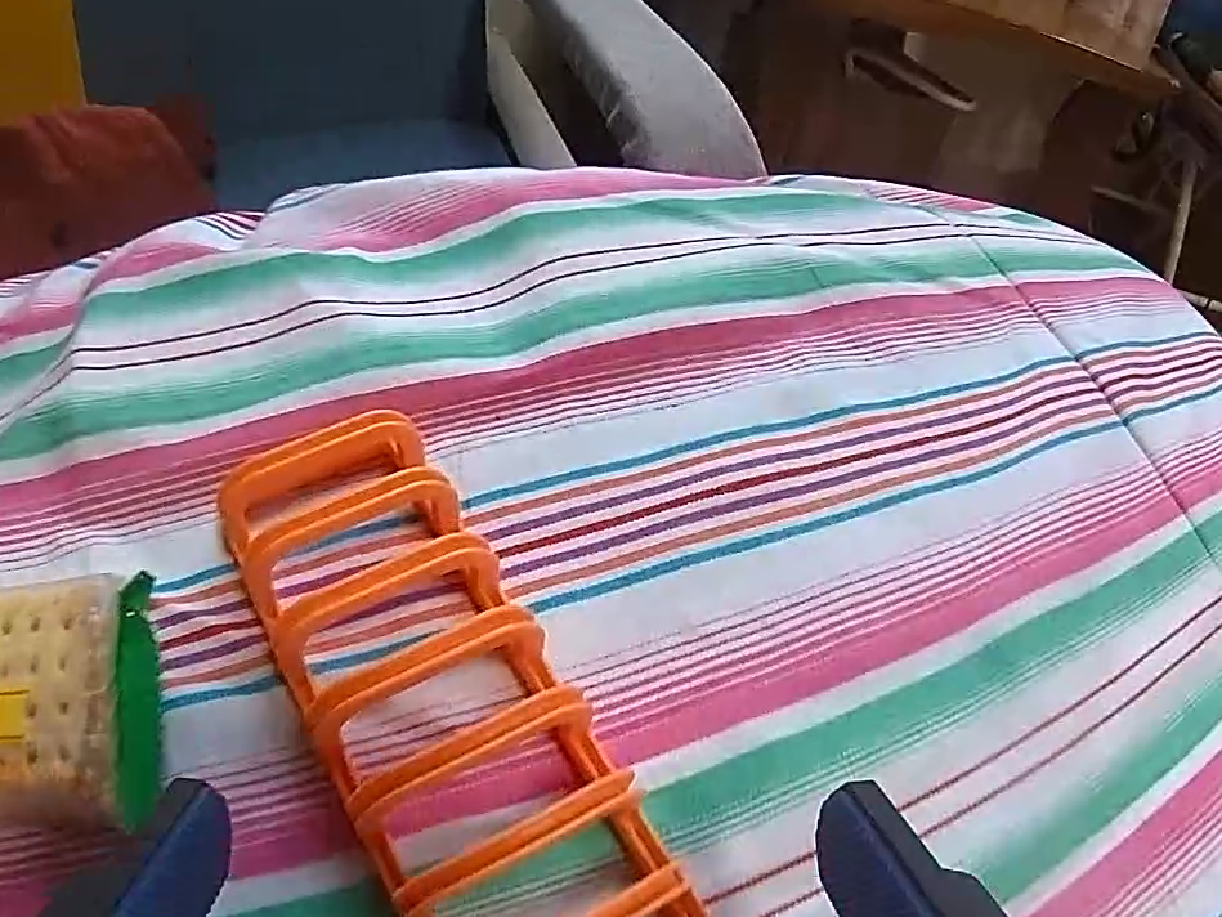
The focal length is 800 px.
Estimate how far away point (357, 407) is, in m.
0.19
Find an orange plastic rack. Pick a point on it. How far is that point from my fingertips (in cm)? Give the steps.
Where the fingertips would meet: pixel (527, 781), depth ≈ 12.9 cm
Orange plastic rack: pixel (371, 442), depth ≈ 17.9 cm
Ahead = object depth - fingertip depth = 17.9 - 12.9 = 5.0 cm
Right of the fingertips ≈ -3.5 cm
Down from the fingertips ≈ -6.4 cm
Straight-line distance = sqrt(ahead^2 + right^2 + down^2) = sqrt(5.0^2 + (-3.5)^2 + (-6.4)^2) = 8.8 cm
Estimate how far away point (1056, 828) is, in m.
0.14
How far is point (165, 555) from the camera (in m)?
0.17
